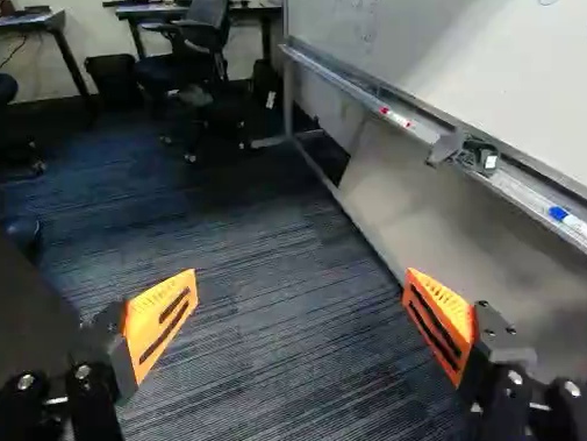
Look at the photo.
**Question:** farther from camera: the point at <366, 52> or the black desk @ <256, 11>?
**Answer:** the black desk @ <256, 11>

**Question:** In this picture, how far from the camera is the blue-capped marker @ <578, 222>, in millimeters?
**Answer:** 468 mm

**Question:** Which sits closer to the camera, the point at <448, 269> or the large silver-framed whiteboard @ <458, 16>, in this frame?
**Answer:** the large silver-framed whiteboard @ <458, 16>

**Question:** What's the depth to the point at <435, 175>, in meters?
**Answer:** 0.933 m

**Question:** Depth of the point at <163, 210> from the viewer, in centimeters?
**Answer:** 150.7 cm

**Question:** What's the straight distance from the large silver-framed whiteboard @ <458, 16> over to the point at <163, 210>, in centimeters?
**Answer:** 146.4 cm

